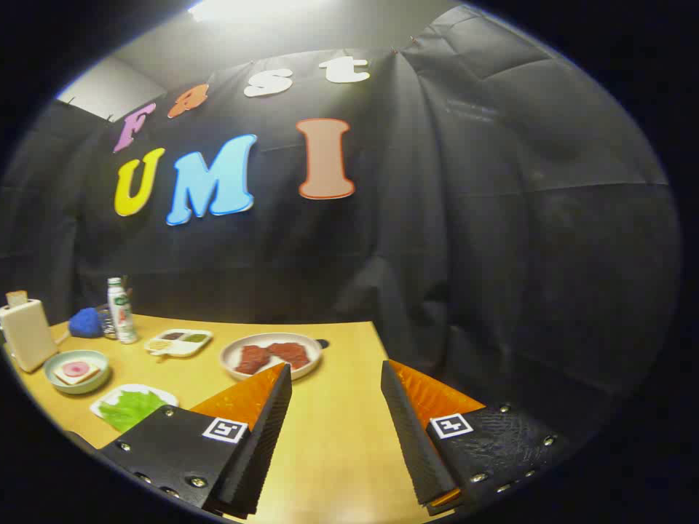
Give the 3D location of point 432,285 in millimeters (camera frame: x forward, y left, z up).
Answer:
(619, -227, -72)

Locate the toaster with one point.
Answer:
[26,335]

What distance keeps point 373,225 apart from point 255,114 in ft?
2.024

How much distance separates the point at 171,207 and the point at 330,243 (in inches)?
23.05

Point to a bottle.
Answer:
[121,311]

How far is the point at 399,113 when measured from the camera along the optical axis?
0.614 m

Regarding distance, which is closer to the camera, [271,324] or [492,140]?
[492,140]

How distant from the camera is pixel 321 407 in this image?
288 mm

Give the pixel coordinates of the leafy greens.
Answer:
(131, 407)

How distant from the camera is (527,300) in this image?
16.98 inches

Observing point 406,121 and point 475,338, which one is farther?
point 406,121

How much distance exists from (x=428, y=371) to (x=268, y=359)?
0.477 m

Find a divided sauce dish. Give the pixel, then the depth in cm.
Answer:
(178, 341), 44.9 cm

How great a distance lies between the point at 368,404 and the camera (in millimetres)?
293

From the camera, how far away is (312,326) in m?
0.636

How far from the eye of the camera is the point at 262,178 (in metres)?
0.636

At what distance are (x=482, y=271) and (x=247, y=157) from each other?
76.3 centimetres

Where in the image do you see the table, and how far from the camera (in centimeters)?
[338,437], 22.0 centimeters

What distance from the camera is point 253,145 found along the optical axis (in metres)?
0.633

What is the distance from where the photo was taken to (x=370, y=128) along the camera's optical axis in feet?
2.088

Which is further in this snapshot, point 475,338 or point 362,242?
point 362,242

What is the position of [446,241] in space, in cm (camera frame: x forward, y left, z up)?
(60.4, -26.1, 6.3)
